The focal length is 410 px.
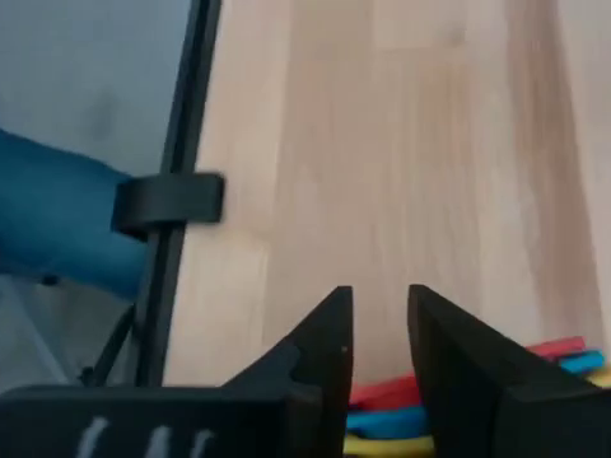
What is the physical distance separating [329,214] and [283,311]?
0.047 metres

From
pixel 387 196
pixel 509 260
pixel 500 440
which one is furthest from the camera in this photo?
pixel 387 196

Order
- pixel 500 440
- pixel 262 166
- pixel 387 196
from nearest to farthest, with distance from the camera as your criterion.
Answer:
pixel 500 440 → pixel 387 196 → pixel 262 166

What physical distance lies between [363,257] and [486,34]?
124mm

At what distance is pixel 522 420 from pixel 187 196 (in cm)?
17.6

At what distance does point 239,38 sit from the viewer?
227 millimetres

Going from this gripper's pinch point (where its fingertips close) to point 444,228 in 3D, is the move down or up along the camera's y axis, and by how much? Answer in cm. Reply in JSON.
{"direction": "up", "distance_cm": 1.9}

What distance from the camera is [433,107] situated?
0.187m

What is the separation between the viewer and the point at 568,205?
0.526 ft

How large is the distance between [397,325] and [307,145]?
9.3cm

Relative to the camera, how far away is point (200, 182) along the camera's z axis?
0.200 metres

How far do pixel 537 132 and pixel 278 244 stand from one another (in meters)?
0.125

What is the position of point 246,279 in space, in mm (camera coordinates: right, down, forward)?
(-26, 23, 187)

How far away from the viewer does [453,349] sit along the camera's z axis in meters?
0.070

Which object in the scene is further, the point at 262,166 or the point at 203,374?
the point at 262,166

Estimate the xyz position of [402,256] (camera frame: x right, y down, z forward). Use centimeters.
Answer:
(4.2, 1.2, 17.2)

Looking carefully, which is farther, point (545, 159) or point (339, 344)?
point (545, 159)

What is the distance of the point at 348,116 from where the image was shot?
0.197 metres

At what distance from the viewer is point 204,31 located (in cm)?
23.6

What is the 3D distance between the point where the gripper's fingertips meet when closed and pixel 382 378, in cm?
6.7

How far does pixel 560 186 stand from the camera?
163 mm

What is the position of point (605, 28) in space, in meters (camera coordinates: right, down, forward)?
(0.138, -0.092, 0.177)

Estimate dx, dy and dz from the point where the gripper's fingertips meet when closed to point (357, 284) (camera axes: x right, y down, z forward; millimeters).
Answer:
(3, 4, 66)

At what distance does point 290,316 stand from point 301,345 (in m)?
0.108

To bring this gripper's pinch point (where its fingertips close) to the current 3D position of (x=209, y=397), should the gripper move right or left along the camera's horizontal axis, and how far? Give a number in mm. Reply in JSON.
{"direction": "left", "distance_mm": 28}

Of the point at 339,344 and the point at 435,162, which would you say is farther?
the point at 435,162

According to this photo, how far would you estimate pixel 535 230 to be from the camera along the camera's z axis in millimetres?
161
